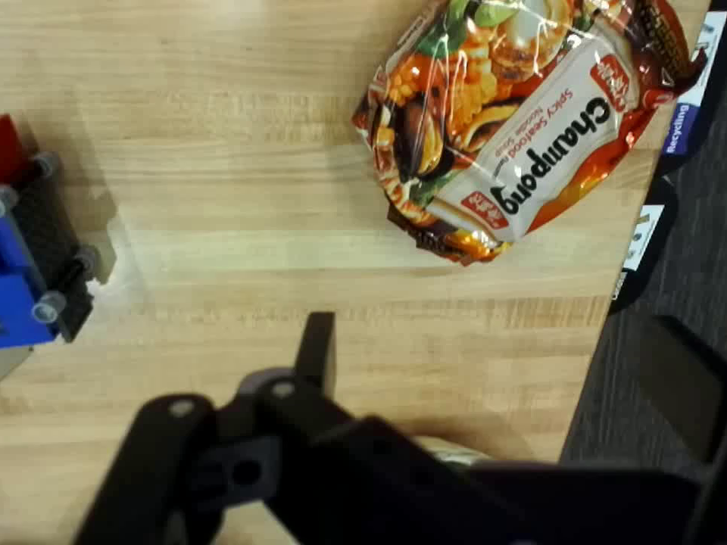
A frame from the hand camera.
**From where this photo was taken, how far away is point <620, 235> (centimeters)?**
It's 36.1 cm away.

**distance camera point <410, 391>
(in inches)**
I'd estimate 16.0 in.

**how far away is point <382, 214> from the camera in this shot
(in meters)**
Depth: 0.331 m.

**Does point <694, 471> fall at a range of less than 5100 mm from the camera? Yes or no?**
yes

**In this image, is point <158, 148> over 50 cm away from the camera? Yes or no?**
no

